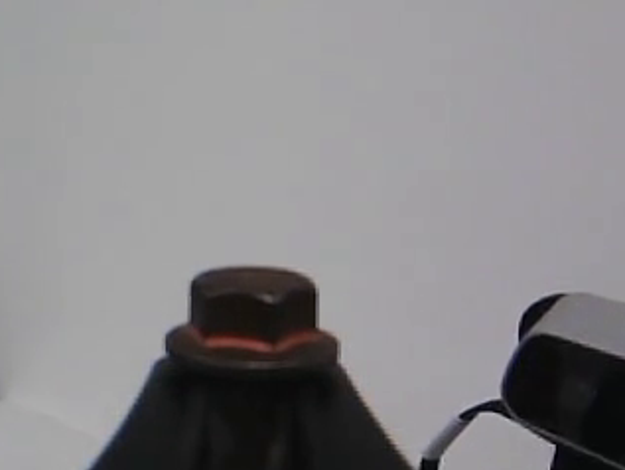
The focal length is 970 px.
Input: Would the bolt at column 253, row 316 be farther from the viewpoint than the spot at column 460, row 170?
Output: no
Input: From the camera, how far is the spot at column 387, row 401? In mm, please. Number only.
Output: 698
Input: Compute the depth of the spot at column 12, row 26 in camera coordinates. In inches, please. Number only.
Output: 28.2
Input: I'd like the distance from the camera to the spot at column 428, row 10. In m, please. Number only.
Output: 0.609
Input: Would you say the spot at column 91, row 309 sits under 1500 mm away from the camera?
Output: yes
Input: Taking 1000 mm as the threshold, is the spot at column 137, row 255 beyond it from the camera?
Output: no
